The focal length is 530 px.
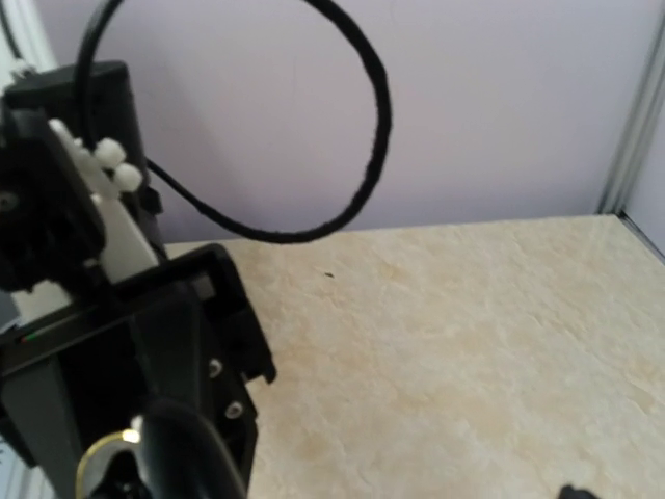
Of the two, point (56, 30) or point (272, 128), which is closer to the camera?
point (56, 30)

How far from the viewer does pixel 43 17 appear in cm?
52.0

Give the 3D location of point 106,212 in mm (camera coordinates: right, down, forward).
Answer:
(-72, -12, 166)

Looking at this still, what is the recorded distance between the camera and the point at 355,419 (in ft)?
1.543

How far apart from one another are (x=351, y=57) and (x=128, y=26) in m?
0.264

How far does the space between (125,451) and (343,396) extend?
39.0 centimetres

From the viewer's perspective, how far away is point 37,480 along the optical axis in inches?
15.45

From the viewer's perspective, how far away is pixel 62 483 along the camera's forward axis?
122 mm

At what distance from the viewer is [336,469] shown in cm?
42.8

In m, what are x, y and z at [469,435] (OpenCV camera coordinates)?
(0.129, 0.168, 0.458)

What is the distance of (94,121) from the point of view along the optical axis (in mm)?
201

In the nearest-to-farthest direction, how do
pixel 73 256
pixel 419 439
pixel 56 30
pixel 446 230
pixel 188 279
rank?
pixel 73 256
pixel 188 279
pixel 419 439
pixel 56 30
pixel 446 230

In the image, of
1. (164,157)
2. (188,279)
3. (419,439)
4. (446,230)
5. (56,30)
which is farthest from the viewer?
(446,230)

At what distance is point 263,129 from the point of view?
0.657m

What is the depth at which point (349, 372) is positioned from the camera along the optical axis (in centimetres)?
51.5

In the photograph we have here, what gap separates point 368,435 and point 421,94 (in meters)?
0.432

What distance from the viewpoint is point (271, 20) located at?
0.576 meters

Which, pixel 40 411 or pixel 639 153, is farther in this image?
pixel 639 153

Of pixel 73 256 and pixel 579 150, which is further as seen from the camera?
pixel 579 150

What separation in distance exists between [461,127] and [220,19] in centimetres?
35.0

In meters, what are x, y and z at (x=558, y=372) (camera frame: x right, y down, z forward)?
(0.242, 0.128, 0.520)

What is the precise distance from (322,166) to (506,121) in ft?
0.882

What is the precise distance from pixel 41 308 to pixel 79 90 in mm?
77
